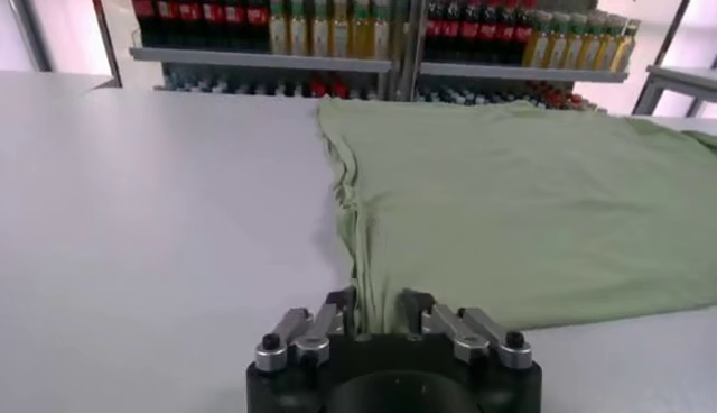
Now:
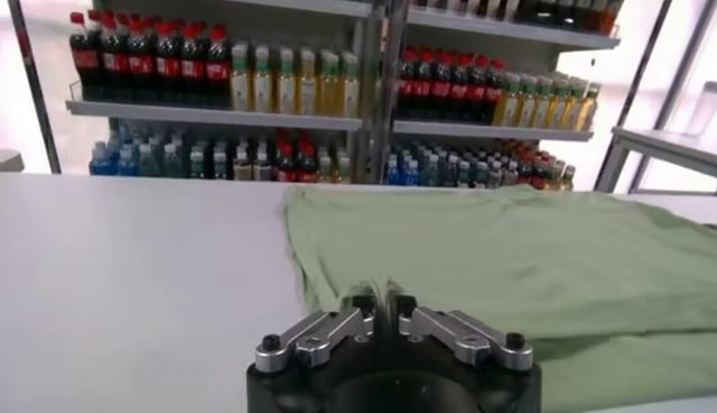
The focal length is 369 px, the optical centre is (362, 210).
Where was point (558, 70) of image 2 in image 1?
[598, 8]
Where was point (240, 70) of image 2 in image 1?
[277, 14]
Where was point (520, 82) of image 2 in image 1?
[552, 20]
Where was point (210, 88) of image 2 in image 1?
[251, 32]
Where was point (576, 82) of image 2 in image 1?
[614, 19]
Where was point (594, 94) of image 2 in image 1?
[632, 32]
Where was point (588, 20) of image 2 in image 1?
out of view
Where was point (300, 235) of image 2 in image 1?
[327, 128]
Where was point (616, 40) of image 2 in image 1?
out of view
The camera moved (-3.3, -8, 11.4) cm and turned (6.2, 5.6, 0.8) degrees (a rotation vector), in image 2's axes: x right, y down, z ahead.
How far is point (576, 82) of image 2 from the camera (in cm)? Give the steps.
Same point in image 1: (614, 19)
Lens distortion: small
Without the rotation = (614, 19) rotated by (-6.2, -5.6, -0.8) degrees = (552, 73)
Disparity in x = 552 - 576 = -24 px
Pixels from centre = 552 - 362 = 190 px
Depth = (focal length * move right - pixels from centre * move ahead) / disparity = (369 * (-3.3) - 190 * 11.4) / (-24) = (-1217.7 - 2166) / (-24) = -3383.7 / (-24) = 141.0 cm
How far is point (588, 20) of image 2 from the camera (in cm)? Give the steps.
Same point in image 1: out of view, so can't triangulate
Depth by eye ≈ 136.8 cm
